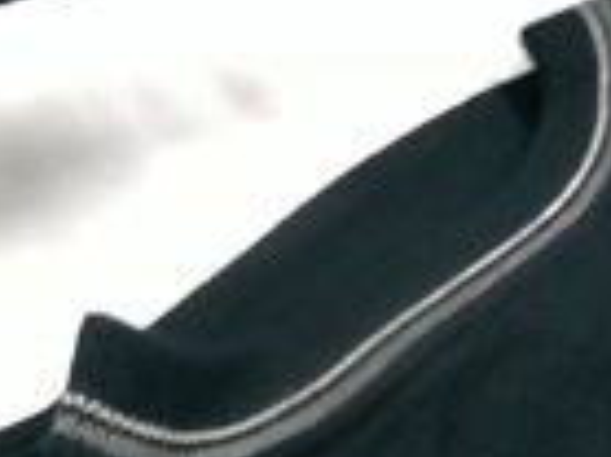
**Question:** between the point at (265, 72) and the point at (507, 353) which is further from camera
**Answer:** point at (265, 72)

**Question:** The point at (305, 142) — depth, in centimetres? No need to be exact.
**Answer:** 27

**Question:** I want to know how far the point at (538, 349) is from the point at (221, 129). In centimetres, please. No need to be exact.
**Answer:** 12

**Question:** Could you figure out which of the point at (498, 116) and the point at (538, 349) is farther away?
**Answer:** point at (498, 116)

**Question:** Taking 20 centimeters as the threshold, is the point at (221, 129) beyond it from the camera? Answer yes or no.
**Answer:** yes

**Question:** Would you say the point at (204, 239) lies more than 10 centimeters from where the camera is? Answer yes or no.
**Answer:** yes

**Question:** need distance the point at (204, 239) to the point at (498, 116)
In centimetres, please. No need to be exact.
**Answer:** 9

